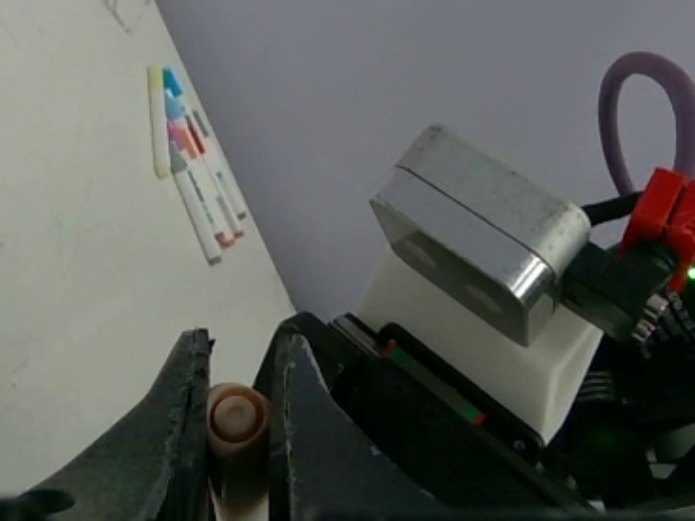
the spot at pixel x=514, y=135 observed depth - 76.6 centimetres
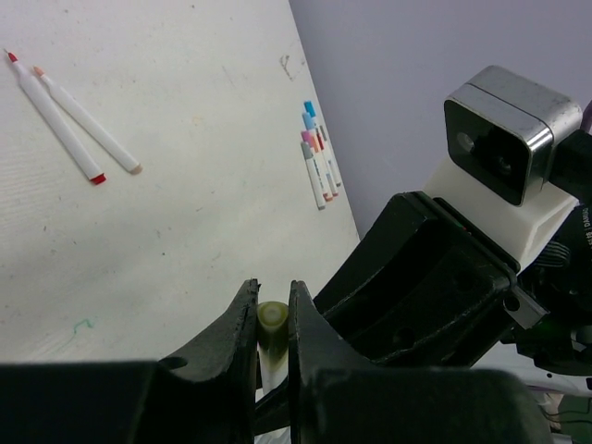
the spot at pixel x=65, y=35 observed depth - 30.9 centimetres
